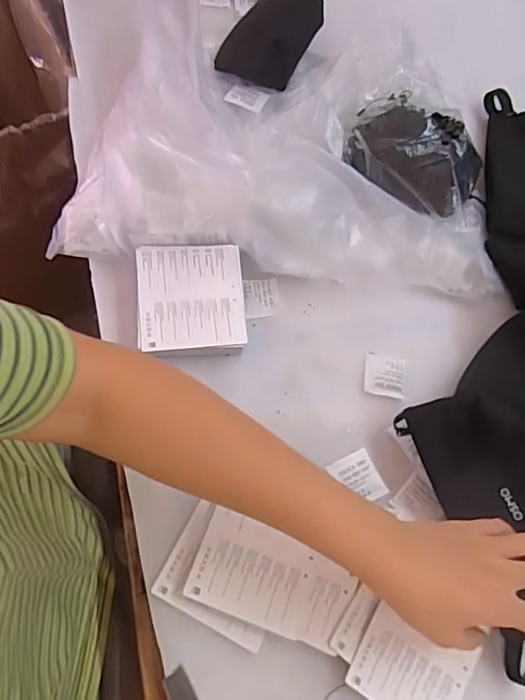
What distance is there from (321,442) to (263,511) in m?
0.132

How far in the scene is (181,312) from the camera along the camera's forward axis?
463 millimetres

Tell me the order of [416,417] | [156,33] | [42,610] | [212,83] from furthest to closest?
[212,83]
[156,33]
[416,417]
[42,610]

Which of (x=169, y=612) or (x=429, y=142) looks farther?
(x=429, y=142)

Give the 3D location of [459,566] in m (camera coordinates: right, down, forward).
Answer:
(0.131, 0.143, 0.353)

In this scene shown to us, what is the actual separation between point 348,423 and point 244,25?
47.8 centimetres

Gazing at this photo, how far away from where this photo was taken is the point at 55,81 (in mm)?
963

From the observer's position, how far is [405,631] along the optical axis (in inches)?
16.13

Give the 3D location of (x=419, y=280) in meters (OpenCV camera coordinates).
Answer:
(0.157, -0.071, 0.519)

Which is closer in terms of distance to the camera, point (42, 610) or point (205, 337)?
point (42, 610)

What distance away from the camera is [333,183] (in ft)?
1.494

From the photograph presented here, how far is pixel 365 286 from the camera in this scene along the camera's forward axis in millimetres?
512

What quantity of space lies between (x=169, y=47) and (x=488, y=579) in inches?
20.68

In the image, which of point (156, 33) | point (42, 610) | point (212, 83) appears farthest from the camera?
point (212, 83)

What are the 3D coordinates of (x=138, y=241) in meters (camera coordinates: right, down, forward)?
(-0.112, -0.099, 0.472)

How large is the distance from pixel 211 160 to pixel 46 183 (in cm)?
46.8

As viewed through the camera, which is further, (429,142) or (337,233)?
(429,142)

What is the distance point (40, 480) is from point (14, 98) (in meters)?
0.926

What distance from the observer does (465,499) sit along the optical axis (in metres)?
0.445

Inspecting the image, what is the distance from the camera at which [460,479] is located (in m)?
0.444

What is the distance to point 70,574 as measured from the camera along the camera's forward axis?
408 mm

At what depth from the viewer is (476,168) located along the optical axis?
1.828 feet

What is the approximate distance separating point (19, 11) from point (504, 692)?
1.144m
